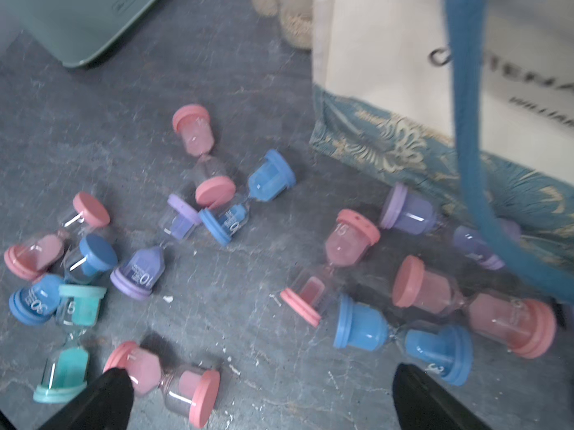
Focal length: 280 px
- depth of the spot at pixel x=50, y=122
Answer in centimeters.
- About 36.9 centimeters.
- the depth at the spot at pixel x=263, y=339, in centimeters?
- Estimated at 26.9 centimeters.
- Estimate how far from the lens the spot at pixel x=2, y=298 is. Answer in centimeters.
- Around 30.1 centimeters.
